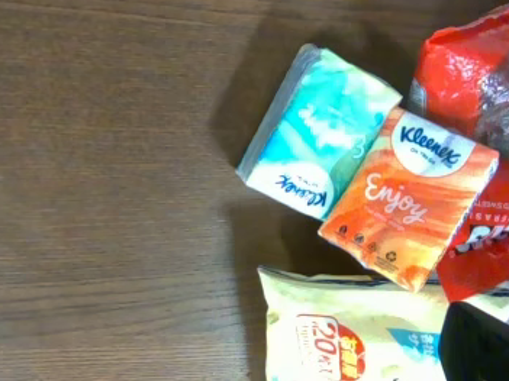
<question>Which is farther from the robot gripper's fingertips: the teal tissue pack at (335,100), or the red snack bag at (506,78)? Format: JSON</question>
<answer>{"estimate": "red snack bag"}</answer>
<question>OK, so which way does the orange Kleenex pack at (396,216) need to be slid to line up with the gripper, left or right in this view? Format: JSON</question>
<answer>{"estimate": "left"}</answer>
<question>Should the orange Kleenex pack at (396,216) go down or up in the frame in order to reach the red snack bag at (506,78)? Format: JSON</question>
<answer>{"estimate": "up"}</answer>
